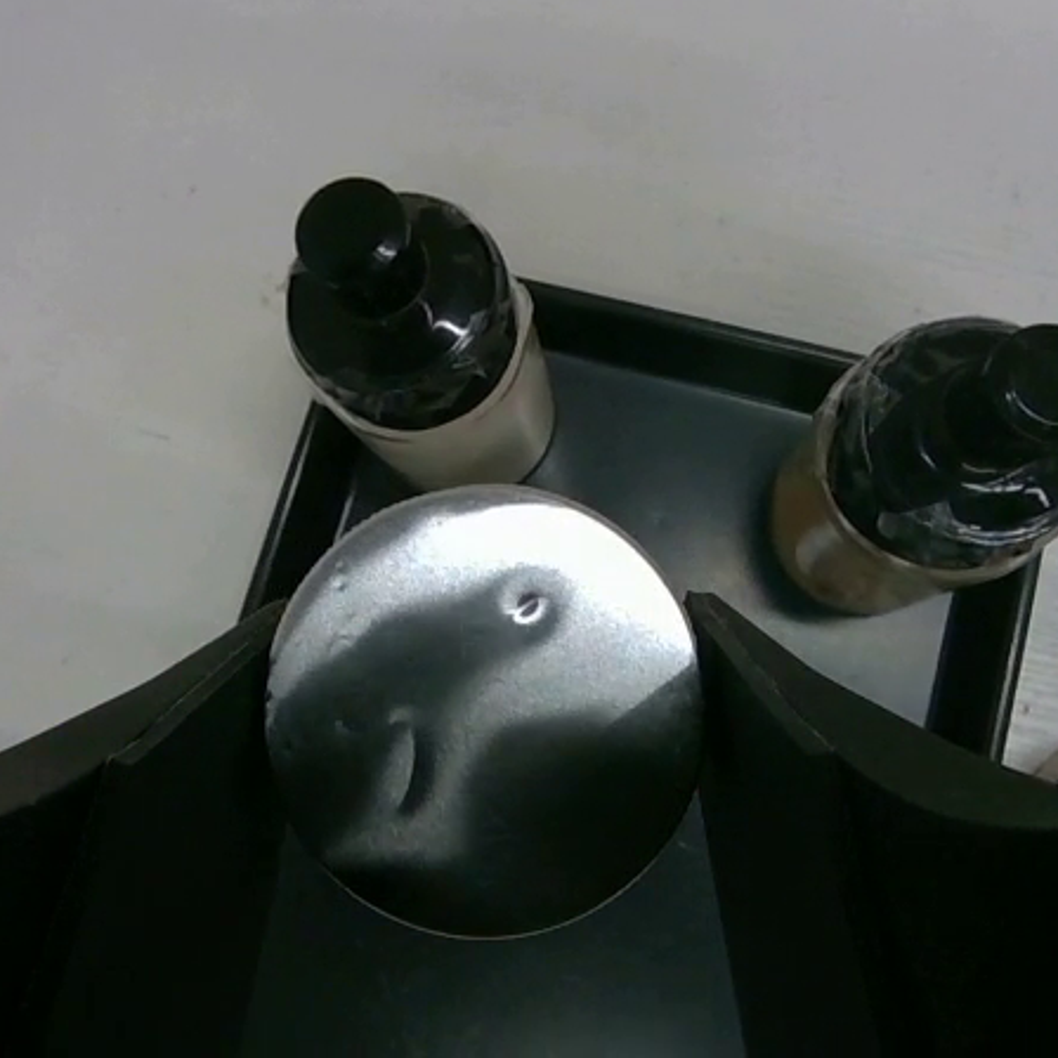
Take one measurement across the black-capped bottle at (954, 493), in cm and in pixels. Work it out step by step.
Actual size ≈ 6.1 cm
Opposite edges: (907, 333), (981, 581)
Apparent size = √((981 - 907)² + (581 - 333)²) = 259 px
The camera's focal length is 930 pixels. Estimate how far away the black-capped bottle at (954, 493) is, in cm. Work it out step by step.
Distance = focal length × actual size / apparent size = 930 × 6.1 / 259 = 21.9 cm
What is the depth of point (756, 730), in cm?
10.2
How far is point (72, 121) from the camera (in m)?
0.381
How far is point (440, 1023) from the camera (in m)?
0.297
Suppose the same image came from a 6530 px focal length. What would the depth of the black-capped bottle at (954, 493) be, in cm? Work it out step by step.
Distance = focal length × actual size / apparent size = 6530 × 6.1 / 259 = 153.8 cm
